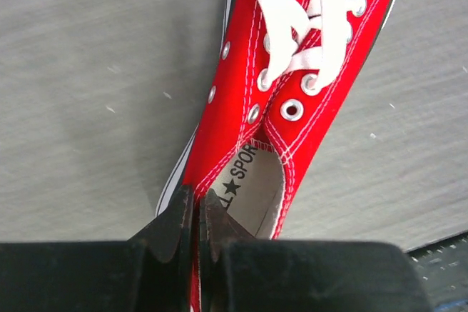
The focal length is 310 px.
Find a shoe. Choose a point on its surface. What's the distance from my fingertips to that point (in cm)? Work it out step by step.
Where the fingertips would meet: pixel (193, 195), depth ≈ 14.9 cm
Shoe: pixel (287, 72), depth ≈ 14.8 cm
Forward = object depth - fingertip depth = 14.8 - 14.9 = -0.1 cm
Right of the fingertips ≈ 4.5 cm
Down from the fingertips ≈ -5.9 cm
Distance = √(forward² + right² + down²) = √((-0.1)² + 4.5² + (-5.9)²) = 7.4 cm
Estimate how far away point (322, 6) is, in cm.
13.7
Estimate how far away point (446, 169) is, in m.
0.233
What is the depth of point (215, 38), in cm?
18.0
